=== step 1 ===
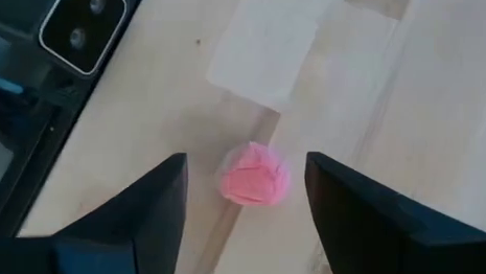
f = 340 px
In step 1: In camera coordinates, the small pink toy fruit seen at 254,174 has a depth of 145 millimetres.
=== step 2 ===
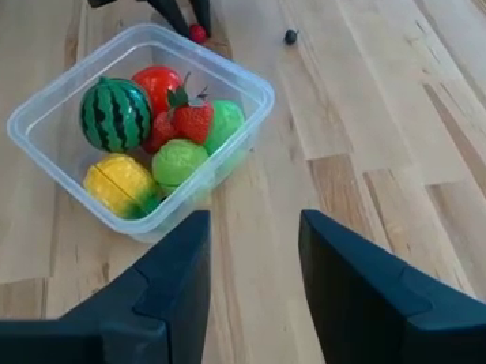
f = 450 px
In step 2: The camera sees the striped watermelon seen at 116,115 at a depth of 369 millimetres.
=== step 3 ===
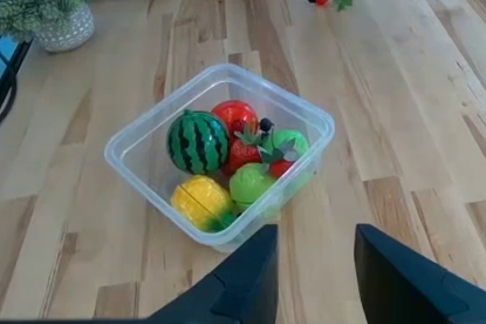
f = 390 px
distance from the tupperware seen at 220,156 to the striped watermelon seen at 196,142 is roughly 27 millimetres
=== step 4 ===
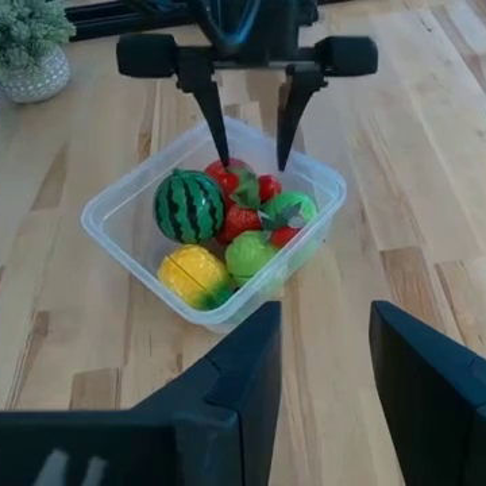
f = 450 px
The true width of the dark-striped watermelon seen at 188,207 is 57 millimetres.
